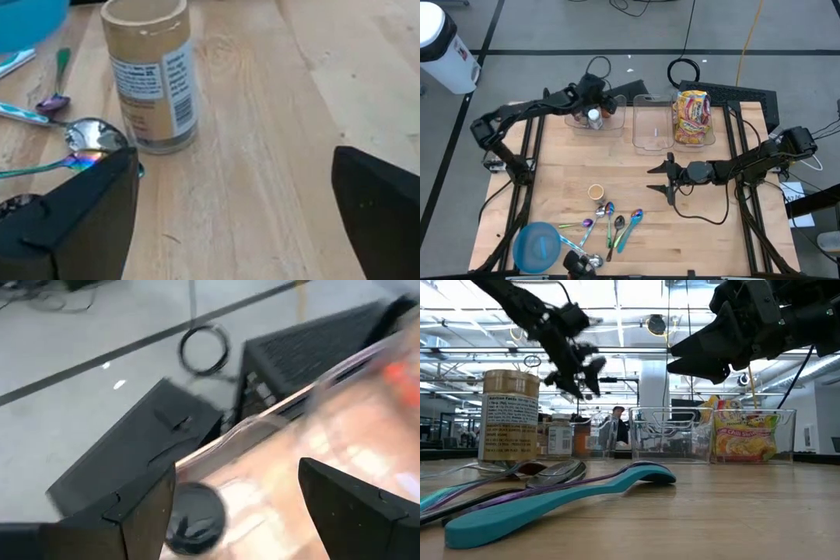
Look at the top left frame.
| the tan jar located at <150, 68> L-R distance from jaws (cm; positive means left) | 3.9 |
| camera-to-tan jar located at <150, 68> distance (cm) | 27.2 |
